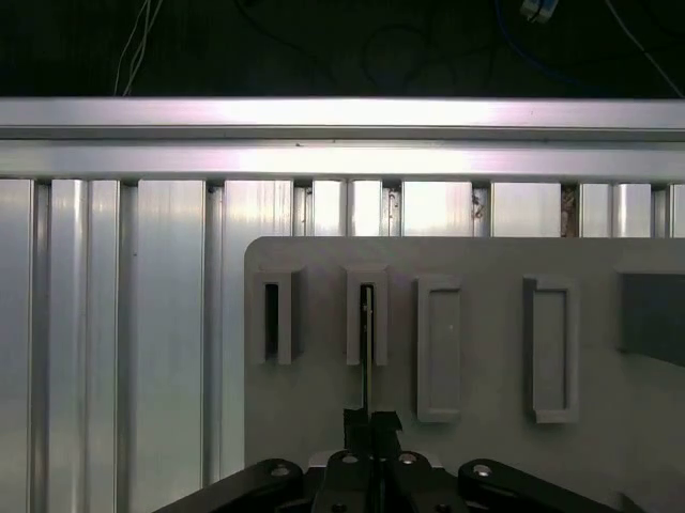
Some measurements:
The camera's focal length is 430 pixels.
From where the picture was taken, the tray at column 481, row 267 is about 18.0 cm away.
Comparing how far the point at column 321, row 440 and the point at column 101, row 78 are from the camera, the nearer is the point at column 321, row 440.
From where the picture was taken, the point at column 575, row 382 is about 16.9 cm away.
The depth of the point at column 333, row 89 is 101.5 cm.
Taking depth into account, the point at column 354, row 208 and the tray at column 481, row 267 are 6.0 cm apart.
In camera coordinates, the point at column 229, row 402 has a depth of 19.0 cm.
